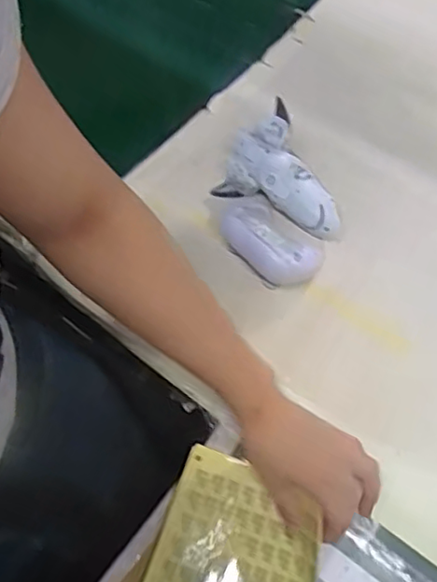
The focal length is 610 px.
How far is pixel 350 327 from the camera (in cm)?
63.3

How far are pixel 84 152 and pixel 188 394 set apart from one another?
0.285 meters

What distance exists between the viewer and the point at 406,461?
56.2cm

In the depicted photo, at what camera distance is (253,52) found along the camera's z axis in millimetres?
848

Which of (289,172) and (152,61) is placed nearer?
(289,172)

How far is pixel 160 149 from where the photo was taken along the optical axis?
761 millimetres

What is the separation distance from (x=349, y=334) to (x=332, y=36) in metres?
0.454

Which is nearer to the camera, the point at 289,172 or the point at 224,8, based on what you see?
the point at 289,172

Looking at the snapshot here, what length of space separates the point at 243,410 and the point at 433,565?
214mm

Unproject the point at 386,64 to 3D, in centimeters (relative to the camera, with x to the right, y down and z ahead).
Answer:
(22.7, -30.5, 81.8)

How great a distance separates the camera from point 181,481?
0.559 metres

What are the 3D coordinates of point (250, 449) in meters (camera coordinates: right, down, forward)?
(0.027, 0.129, 0.502)

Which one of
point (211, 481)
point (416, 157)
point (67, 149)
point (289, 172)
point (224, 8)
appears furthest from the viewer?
point (224, 8)

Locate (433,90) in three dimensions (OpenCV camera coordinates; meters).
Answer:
(0.281, -0.262, 0.787)

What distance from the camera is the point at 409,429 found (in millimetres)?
577

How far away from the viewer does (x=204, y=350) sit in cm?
46.6

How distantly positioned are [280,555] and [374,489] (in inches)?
3.90

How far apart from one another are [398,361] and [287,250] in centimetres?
15.9

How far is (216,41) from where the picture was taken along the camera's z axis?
872 mm

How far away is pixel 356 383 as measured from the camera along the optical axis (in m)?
0.603

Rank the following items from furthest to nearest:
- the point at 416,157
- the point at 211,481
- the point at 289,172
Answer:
the point at 416,157, the point at 289,172, the point at 211,481

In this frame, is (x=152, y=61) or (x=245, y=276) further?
(x=152, y=61)

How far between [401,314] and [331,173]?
201 millimetres
